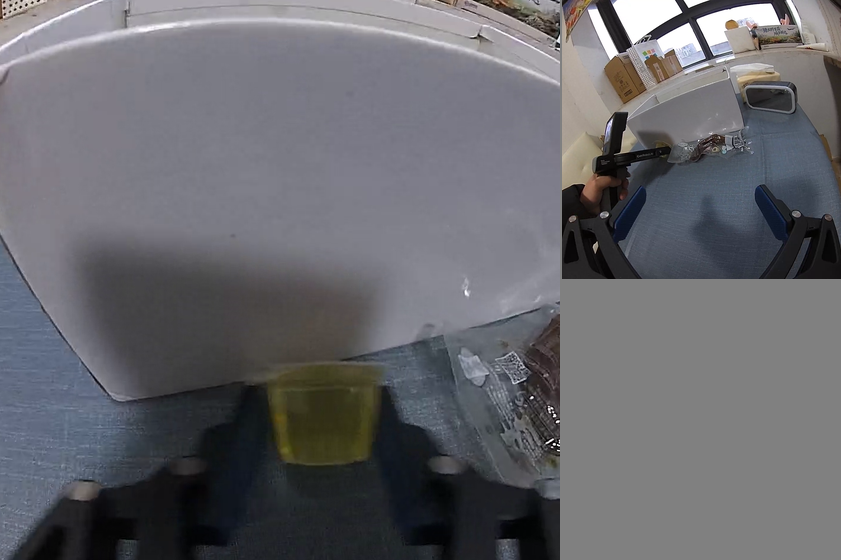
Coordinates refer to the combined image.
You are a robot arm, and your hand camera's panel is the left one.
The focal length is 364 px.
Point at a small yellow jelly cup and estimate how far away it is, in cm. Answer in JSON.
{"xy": [323, 416], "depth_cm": 10.7}
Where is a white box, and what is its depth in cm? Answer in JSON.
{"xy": [301, 177], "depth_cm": 6.8}
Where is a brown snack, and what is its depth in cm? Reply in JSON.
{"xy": [555, 383], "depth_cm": 14.0}
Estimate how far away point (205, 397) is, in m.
0.127
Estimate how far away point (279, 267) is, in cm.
8.7
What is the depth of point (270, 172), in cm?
6.5
